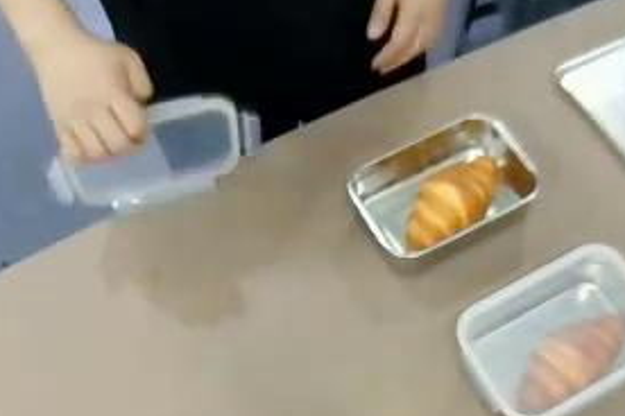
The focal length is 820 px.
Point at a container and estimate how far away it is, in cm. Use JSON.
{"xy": [587, 283], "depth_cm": 81.2}
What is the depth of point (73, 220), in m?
2.069
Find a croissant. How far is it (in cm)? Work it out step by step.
Pixel: (451, 200)
Endpoints: (435, 174), (465, 228)
Apparent span = sqrt((465 - 435)^2 + (228 - 174)^2) = 62 px
True span: about 6.5 cm
Distance = focal length * true span / apparent span = 820 * 6.5 / 62 = 86.0 cm
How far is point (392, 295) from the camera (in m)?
0.851
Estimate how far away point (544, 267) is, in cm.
77.4
